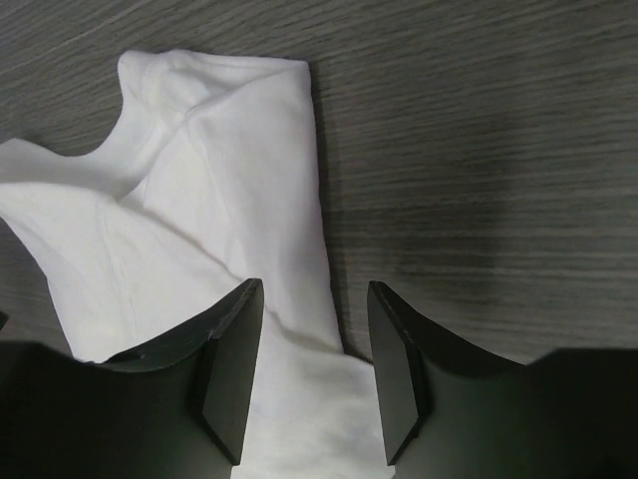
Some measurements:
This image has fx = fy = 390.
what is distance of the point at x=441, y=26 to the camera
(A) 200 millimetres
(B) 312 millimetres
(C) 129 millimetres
(C) 129 millimetres
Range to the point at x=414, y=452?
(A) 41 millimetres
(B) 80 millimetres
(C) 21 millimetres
(B) 80 millimetres
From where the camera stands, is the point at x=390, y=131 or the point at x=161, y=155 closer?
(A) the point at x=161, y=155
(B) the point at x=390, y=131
(B) the point at x=390, y=131
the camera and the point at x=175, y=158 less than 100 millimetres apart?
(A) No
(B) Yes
(A) No
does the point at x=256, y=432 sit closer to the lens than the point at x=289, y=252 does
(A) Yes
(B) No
(B) No
